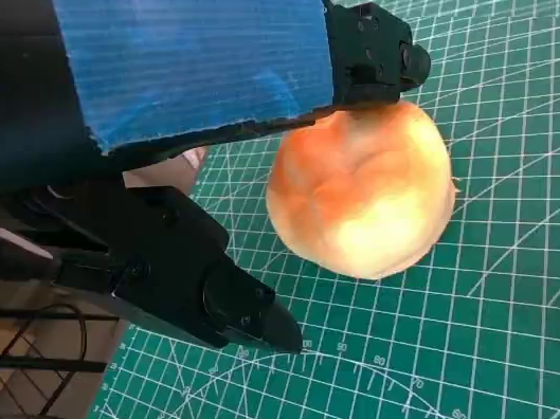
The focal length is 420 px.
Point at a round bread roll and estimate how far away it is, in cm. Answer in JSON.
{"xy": [361, 189], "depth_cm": 13.7}
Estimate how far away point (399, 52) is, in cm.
11.9
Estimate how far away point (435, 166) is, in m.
0.142
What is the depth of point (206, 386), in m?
0.179
